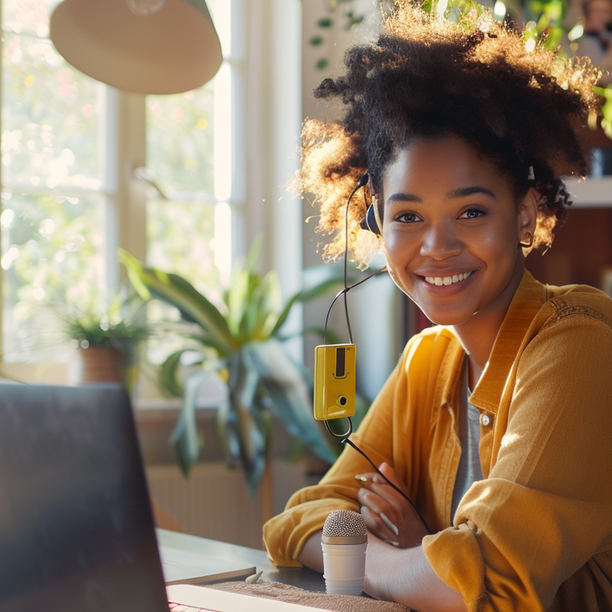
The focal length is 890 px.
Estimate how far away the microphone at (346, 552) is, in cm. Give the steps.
Opposite edges: (345, 509), (341, 594)
True size across the line of sight ~ 10.0 cm
Apparent size = sqrt((345 - 341)**2 + (594 - 509)**2) = 85 px
Depth = focal length * true size / apparent size = 890 * 10.0 / 85 = 104.7 cm
